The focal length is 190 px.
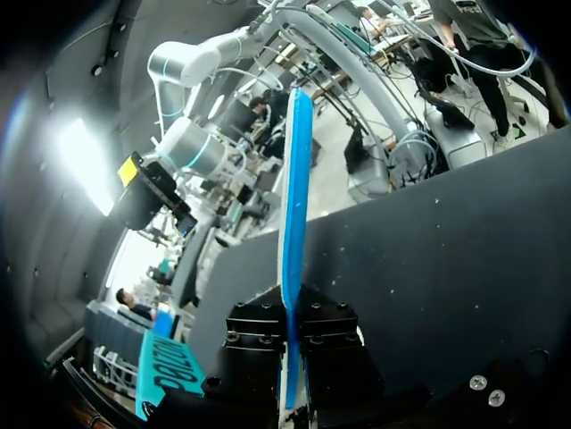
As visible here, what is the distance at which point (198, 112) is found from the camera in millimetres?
4202

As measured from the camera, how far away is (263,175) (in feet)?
6.682

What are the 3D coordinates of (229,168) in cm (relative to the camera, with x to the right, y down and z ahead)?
(-71.4, -60.0, 206.8)

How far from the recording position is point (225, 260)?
55.9 centimetres

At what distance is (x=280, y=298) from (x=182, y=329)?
4.568 ft

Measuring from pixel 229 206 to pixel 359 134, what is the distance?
2.843 meters

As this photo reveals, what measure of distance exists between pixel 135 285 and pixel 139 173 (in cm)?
450.2

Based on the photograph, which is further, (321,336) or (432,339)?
(432,339)

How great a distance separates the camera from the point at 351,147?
0.866m

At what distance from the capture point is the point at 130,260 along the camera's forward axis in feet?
9.470

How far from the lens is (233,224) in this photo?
313.4cm

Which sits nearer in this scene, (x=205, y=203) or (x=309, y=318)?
(x=309, y=318)

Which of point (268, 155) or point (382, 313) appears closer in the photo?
point (382, 313)

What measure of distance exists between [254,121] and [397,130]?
1672 millimetres

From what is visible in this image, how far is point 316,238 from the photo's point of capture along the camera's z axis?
0.914 ft

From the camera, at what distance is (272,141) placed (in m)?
2.049

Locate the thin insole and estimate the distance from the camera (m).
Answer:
(294, 179), 0.082 m

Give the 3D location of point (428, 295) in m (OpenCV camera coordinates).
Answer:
(0.114, 0.062, 0.116)
